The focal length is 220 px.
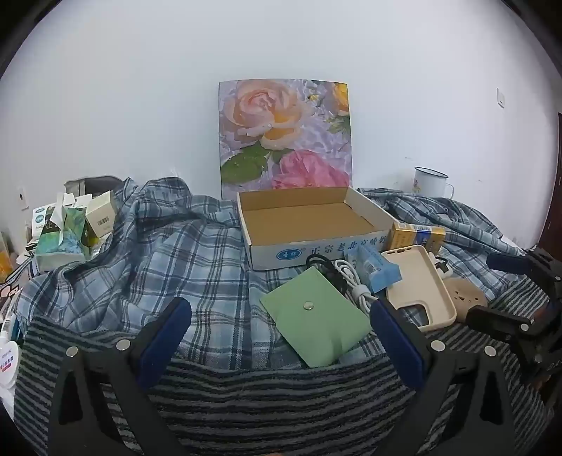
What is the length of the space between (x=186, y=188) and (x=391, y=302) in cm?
43.6

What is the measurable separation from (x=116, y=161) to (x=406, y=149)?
2.727 ft

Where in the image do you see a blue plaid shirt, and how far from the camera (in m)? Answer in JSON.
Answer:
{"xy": [169, 253], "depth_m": 0.274}

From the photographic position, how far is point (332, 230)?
1.188ft

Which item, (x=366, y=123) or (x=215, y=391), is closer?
(x=215, y=391)

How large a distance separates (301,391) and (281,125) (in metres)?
0.465

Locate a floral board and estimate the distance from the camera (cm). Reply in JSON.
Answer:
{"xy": [285, 137], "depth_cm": 43.5}

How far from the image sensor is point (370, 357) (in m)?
0.149

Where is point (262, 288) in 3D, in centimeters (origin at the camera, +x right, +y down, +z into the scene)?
(-1.9, 5.7, 22.8)

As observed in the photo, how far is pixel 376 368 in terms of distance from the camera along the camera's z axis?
13.7cm

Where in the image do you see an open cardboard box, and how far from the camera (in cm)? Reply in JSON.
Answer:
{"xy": [309, 225], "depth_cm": 37.7}

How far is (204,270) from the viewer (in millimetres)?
280

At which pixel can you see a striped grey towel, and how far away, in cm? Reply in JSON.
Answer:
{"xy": [246, 396], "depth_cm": 11.0}

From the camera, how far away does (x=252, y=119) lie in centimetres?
41.8

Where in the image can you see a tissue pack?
(63, 235)

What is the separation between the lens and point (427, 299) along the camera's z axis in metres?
0.193

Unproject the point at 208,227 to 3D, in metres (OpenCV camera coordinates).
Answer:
(-0.128, -0.016, 0.370)

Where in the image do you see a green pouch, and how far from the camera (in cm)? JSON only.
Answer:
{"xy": [316, 316], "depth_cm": 18.7}

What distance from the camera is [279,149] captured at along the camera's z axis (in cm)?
44.1

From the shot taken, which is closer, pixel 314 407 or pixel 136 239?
pixel 314 407

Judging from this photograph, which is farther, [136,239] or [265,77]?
[265,77]

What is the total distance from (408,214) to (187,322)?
0.433m

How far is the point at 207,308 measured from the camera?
21.2 centimetres
